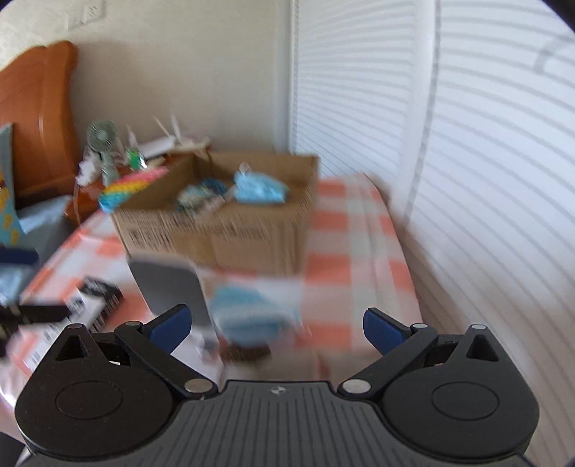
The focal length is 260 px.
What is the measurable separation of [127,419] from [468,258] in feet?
1.237

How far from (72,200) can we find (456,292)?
99.8 centimetres

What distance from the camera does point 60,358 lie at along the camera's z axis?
0.180 feet

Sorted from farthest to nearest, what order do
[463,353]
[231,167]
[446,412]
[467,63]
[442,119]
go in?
[231,167] > [442,119] > [467,63] > [463,353] > [446,412]

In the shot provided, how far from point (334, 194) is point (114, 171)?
0.675m

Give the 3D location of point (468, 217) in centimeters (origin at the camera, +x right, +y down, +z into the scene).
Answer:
(24.6, -3.7, 28.1)

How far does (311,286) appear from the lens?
0.306 metres

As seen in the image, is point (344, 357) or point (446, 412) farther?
point (344, 357)

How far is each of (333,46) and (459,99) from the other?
0.486 m

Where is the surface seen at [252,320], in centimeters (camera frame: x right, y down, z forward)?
(-1.9, 5.9, 20.6)

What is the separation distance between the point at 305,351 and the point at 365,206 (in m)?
0.312

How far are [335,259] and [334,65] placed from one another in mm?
565

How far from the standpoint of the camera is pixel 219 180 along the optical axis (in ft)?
1.716

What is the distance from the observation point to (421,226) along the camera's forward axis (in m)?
0.378

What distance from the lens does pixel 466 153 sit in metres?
0.260

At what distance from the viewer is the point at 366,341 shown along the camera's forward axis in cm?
24.1

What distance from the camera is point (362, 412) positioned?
0.045 meters

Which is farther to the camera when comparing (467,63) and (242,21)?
(242,21)

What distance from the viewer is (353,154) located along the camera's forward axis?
61.6cm

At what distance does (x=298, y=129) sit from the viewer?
38.44 inches

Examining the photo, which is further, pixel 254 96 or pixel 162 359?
pixel 254 96

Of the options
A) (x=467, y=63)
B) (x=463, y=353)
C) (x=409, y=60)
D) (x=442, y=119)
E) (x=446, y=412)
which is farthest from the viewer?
(x=409, y=60)

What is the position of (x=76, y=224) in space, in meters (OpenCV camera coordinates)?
(-0.611, -0.067, 0.645)
